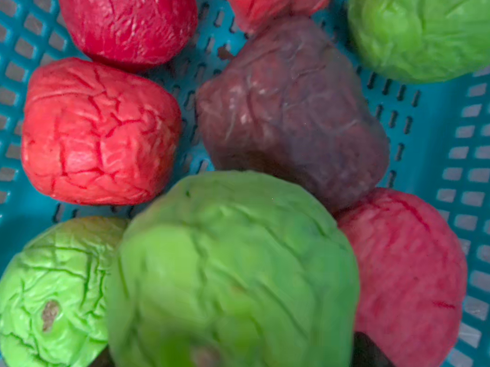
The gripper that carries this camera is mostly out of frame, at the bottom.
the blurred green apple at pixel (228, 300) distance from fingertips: 3.9 cm
